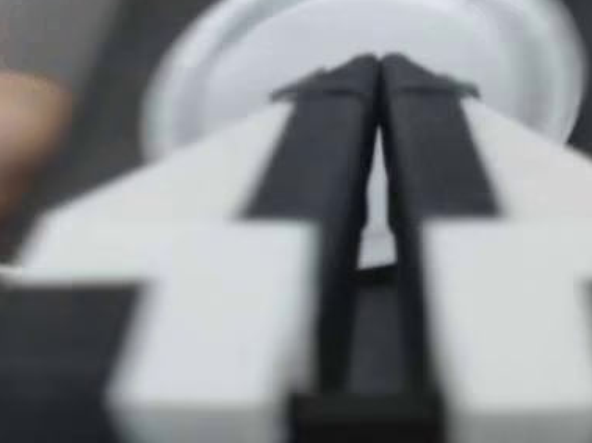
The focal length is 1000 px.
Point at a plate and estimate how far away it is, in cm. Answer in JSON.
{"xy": [447, 3], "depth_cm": 66.8}
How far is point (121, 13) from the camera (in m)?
0.709
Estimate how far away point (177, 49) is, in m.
0.672
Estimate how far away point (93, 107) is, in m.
0.646
